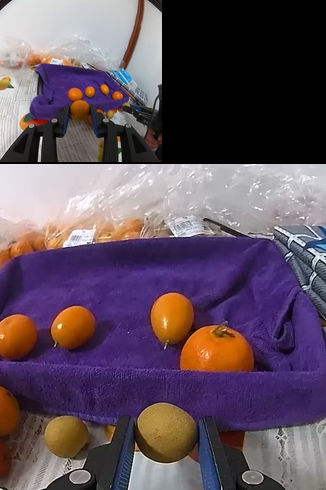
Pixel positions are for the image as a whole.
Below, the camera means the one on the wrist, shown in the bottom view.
the kumquat at (171, 317) width (cm): 3
the kumquat at (171, 317)-the tan longan at (166, 437) closer to camera: tan longan
farther from viewpoint the tablecloth at (297, 475) vs the towel-lined tray at (142, 271): towel-lined tray
the towel-lined tray at (142, 271) to the tablecloth at (297, 475) straight line (cm): 26
